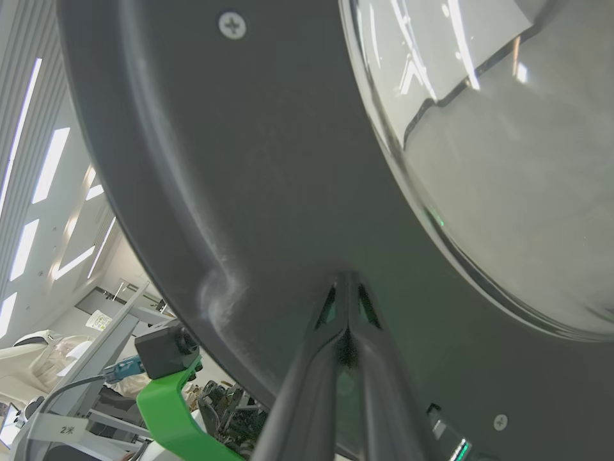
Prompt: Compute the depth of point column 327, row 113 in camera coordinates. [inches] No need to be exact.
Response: 4 in

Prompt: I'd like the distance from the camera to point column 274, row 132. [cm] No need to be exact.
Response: 10 cm

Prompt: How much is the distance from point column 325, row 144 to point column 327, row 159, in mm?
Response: 5 mm

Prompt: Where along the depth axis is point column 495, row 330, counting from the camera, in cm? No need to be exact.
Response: 12 cm

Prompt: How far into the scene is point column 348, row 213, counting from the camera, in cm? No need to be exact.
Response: 11 cm

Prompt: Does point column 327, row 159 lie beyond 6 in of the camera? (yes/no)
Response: No

